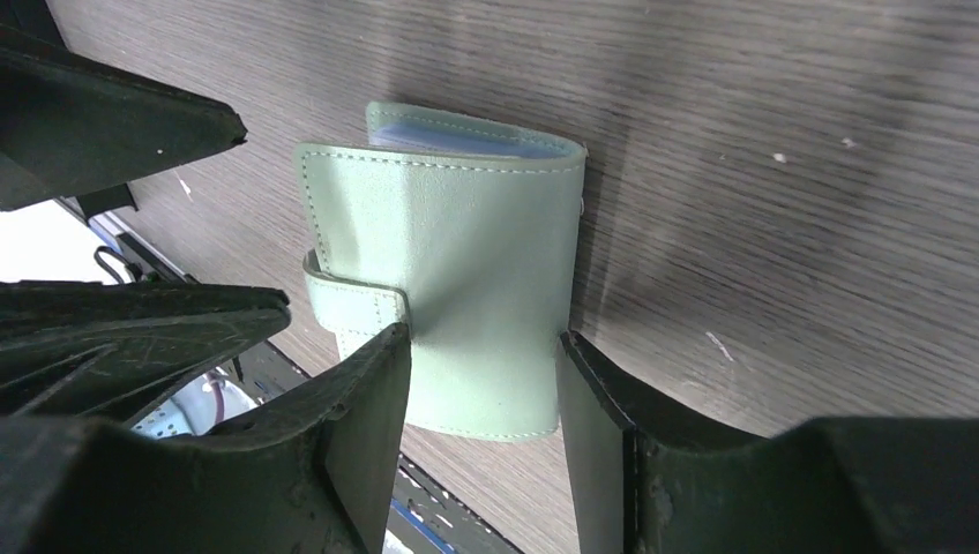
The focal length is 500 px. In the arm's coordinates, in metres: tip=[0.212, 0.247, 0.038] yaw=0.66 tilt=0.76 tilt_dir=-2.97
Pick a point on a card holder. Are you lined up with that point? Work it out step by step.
Card holder: at (443, 207)
Where the gripper would land if it went straight down: (482, 335)
Error right in the picture ≈ -0.007 m
Error up in the picture ≈ 0.041 m
Picture right, in the arm's axes = (cos(yaw), sin(yaw)) = (cos(0.66), sin(0.66)) = (0.790, 0.613)
Picture up, in the arm's axes = (-sin(yaw), cos(yaw)) = (-0.613, 0.790)
Move = error right × picture right + error up × picture up = -0.007 × (0.790, 0.613) + 0.041 × (-0.613, 0.790) = (-0.031, 0.028) m
New position = tip + move = (0.212, 0.247) + (-0.031, 0.028) = (0.181, 0.275) m
Length of the move = √((-0.031)² + 0.028²) = 0.042 m
Lined up (within 0.02 m)? 0.042 ≥ 0.02, so no
